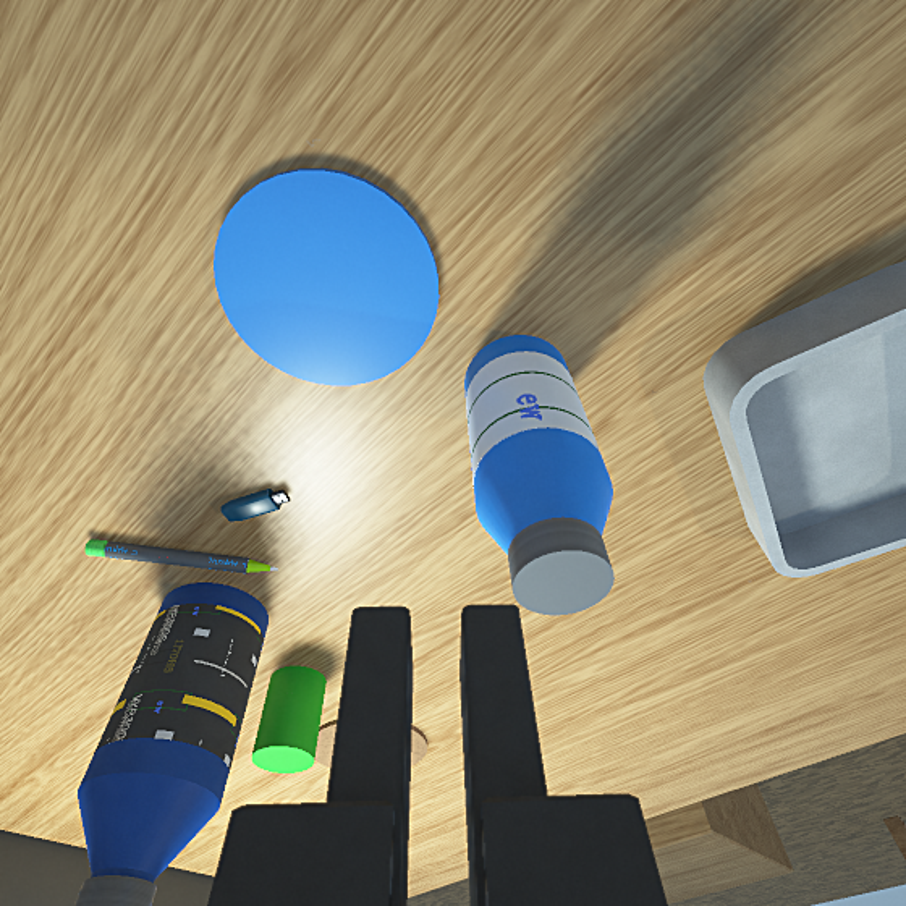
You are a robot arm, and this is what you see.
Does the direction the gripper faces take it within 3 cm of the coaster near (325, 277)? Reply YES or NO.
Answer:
NO
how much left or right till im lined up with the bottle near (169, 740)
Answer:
Looks like 12.9 cm left.
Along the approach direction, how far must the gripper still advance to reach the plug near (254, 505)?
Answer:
Approximately 15.2 cm.
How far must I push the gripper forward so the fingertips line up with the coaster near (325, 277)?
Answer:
Around 15.1 cm forward.
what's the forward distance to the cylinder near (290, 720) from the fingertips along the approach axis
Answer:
Around 12.5 cm to go.
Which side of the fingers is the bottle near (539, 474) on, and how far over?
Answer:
Something like 3.2 cm right.
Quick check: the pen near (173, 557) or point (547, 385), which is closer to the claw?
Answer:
Pretty sure it's point (547, 385).
